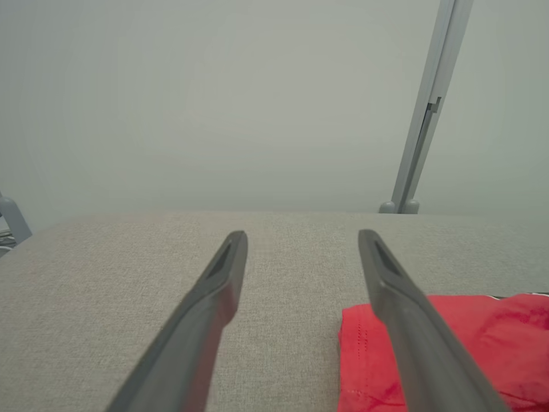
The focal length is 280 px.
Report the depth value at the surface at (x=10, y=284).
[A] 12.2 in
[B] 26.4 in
[A] 12.2 in
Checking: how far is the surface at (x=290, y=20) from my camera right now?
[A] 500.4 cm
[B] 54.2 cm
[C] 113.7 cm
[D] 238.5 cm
[B] 54.2 cm
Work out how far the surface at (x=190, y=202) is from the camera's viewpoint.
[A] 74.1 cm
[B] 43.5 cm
[A] 74.1 cm
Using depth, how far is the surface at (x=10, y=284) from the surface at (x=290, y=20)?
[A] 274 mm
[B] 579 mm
[B] 579 mm
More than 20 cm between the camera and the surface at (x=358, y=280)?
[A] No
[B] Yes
[B] Yes
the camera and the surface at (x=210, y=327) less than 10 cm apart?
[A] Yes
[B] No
[A] Yes
